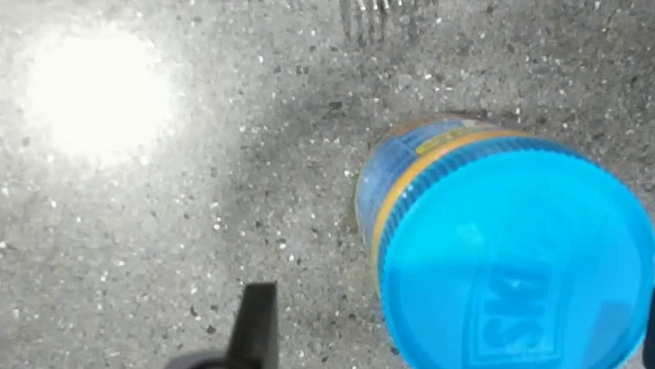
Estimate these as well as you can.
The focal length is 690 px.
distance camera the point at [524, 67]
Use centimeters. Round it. 30 cm
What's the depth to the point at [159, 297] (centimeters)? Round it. 31 cm
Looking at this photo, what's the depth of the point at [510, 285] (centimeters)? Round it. 17 cm
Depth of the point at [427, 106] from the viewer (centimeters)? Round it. 30 cm
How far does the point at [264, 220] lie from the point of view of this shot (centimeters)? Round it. 31 cm
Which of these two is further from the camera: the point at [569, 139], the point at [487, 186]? the point at [569, 139]
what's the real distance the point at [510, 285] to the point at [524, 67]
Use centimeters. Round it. 15 cm
